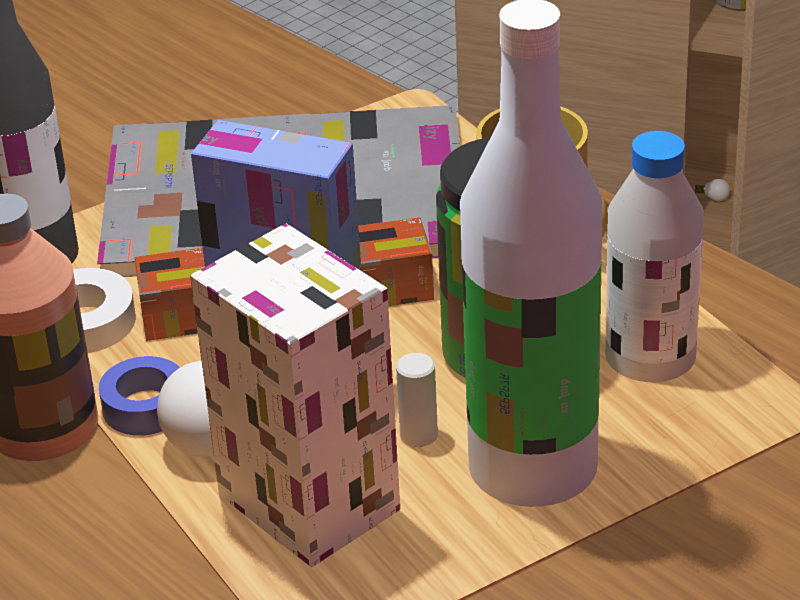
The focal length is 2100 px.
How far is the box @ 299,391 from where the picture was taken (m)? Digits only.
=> 1.1
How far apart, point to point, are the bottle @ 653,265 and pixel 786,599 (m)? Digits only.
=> 0.2
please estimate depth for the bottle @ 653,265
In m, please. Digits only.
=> 1.2
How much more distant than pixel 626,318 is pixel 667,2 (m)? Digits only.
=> 1.1
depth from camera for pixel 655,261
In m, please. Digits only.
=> 1.2
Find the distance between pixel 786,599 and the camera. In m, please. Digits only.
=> 1.1
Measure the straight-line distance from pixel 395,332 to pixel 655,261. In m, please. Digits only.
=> 0.2
